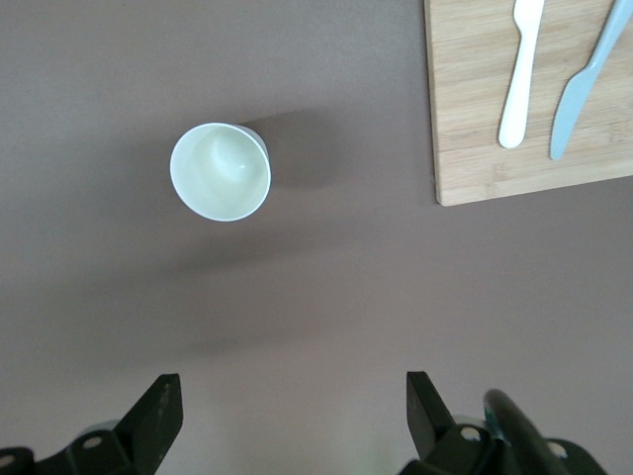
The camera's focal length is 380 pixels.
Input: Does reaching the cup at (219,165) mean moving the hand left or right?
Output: Left.
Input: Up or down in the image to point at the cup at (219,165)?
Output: Up.
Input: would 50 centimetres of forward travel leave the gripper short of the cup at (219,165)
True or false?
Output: False.
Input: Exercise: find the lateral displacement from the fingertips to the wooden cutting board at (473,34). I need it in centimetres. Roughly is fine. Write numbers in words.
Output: Fourteen centimetres to the right.
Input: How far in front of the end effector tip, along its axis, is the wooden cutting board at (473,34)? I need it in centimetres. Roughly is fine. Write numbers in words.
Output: Eighteen centimetres.
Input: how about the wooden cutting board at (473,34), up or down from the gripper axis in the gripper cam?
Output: Up.
